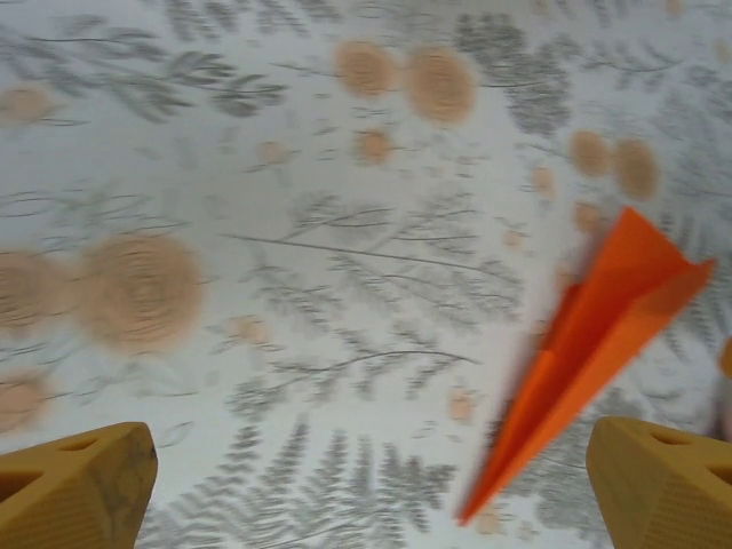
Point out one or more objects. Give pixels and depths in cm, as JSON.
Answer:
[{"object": "plane", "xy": [595, 343], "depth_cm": 24.3}]

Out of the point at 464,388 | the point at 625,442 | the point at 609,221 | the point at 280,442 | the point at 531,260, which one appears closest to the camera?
the point at 625,442

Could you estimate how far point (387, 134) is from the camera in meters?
0.218

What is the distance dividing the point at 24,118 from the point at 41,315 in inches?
2.83

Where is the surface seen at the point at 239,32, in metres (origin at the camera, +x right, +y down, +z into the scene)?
(-0.053, -0.106, 0.195)

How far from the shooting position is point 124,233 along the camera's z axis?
172 millimetres

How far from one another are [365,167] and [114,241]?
11.2 cm

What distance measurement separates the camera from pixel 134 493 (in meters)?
0.087

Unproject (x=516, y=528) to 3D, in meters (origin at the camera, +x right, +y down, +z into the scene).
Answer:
(0.080, 0.131, 0.230)

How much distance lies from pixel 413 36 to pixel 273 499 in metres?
0.228

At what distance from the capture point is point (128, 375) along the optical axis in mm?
169

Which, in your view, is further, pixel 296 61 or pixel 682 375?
pixel 682 375

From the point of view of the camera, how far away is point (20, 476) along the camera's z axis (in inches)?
2.81

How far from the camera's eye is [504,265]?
24.0 centimetres

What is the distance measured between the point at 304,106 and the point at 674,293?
0.224 m

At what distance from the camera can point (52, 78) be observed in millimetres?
167

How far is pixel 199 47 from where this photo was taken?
188mm

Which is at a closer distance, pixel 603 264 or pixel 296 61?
pixel 296 61
